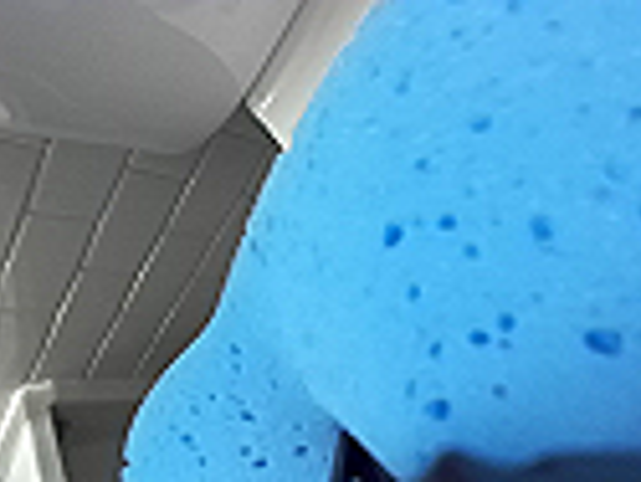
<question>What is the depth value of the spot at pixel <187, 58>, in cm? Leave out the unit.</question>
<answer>26.6</answer>
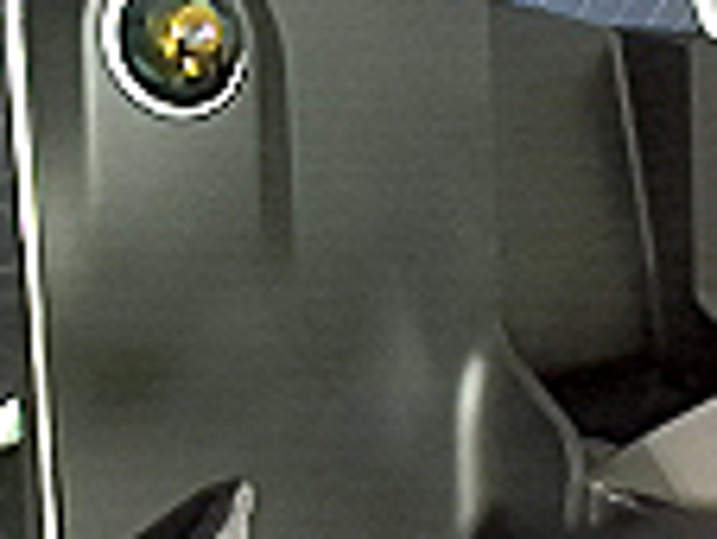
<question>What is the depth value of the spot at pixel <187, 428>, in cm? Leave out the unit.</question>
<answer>21.4</answer>
